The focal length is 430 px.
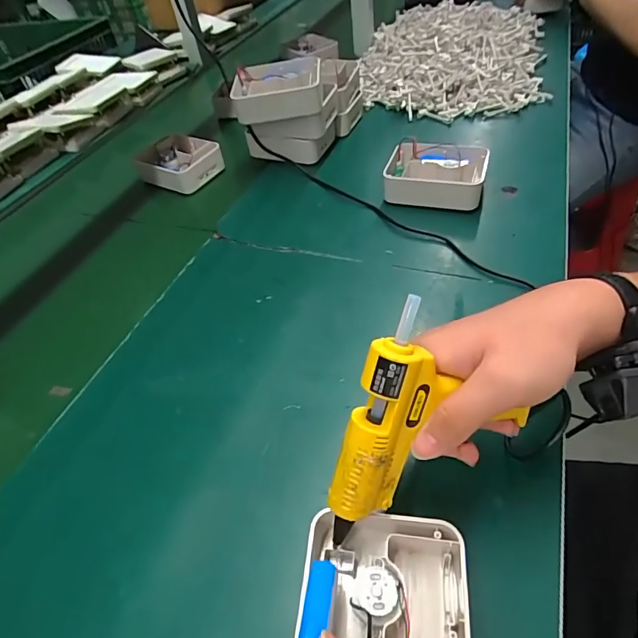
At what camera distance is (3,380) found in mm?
535

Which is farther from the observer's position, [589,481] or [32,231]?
[32,231]

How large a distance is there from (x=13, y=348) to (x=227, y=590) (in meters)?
0.43

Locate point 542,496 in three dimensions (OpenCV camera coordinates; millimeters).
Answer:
(164, 130, 315)

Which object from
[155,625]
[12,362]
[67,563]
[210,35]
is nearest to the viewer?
[155,625]

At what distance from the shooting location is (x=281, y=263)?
536mm

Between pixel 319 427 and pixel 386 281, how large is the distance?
0.20 meters

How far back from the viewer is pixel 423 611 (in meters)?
0.28

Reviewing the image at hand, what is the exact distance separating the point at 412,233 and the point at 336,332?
18.0cm

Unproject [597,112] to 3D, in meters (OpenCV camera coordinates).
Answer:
(0.671, -0.498, 1.036)

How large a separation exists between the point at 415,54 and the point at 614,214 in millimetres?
764

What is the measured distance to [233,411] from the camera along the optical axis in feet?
1.31

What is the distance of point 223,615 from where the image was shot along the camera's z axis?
0.30 m

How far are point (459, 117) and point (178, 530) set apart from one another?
73.8 cm

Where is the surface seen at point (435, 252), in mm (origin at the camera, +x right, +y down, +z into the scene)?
(141, -80, 520)

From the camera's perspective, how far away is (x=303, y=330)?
46.3 centimetres

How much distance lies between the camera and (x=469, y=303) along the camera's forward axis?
0.46m

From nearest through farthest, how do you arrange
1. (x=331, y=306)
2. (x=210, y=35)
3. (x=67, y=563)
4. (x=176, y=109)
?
(x=67, y=563), (x=331, y=306), (x=176, y=109), (x=210, y=35)

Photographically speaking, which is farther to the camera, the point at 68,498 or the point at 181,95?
the point at 181,95

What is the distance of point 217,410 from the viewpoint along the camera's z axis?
0.41 meters

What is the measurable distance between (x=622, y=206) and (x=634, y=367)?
1188mm

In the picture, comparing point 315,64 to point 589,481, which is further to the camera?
point 315,64

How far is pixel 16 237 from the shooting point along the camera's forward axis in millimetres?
780
